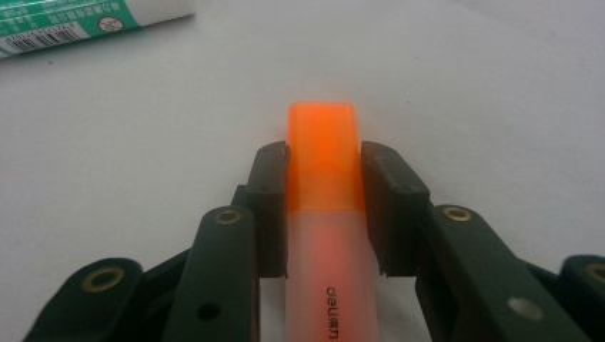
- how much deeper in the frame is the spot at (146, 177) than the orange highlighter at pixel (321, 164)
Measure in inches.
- 1 inch
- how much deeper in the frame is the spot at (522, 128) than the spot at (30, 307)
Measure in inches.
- 1 inch
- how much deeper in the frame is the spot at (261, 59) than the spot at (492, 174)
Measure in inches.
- 1 inch
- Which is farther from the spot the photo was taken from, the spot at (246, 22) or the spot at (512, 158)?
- the spot at (246, 22)
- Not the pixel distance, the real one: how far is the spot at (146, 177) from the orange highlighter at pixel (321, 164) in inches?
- 3 inches
